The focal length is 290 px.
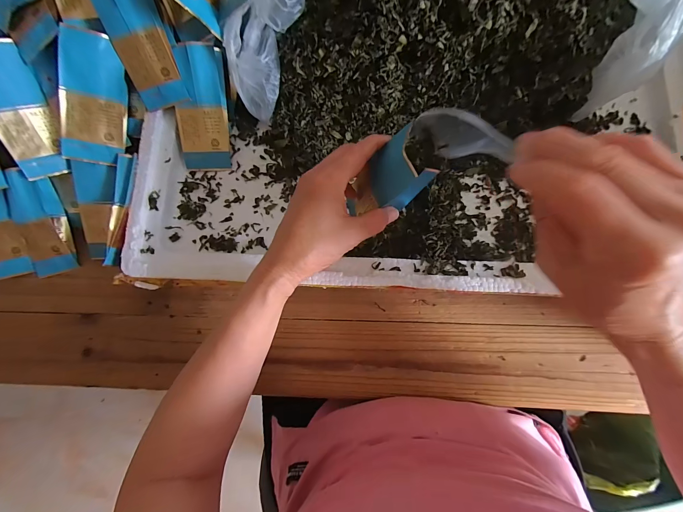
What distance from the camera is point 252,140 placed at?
0.360 metres

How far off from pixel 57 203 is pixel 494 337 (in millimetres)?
544

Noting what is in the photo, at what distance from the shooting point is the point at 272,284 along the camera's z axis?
0.231 m

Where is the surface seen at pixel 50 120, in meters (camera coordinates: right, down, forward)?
(-0.322, -0.150, 0.326)

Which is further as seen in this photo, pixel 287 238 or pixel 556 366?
pixel 556 366

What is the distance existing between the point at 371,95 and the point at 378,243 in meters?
0.154

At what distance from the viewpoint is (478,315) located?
1.086 ft

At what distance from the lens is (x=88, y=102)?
31.2 cm

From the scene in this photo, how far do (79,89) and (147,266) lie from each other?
0.196 m

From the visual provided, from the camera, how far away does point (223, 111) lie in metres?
0.336

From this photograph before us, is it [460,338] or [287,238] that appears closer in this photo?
[287,238]

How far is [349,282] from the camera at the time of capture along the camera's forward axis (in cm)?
29.1

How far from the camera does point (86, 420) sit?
35.20 inches

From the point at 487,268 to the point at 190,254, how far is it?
1.047ft

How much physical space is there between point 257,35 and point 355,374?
14.67 inches

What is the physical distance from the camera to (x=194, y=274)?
1.048 ft

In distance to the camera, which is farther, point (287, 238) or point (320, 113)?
point (320, 113)

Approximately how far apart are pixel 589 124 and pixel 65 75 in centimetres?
56.0

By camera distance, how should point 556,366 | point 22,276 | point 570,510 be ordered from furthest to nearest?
point 22,276, point 556,366, point 570,510

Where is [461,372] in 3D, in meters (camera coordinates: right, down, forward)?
(0.132, 0.129, 0.323)

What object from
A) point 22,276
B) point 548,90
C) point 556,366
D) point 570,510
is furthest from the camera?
point 22,276

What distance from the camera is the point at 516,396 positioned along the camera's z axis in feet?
1.047

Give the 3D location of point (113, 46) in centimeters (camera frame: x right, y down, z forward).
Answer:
(-23.6, -21.7, 30.5)
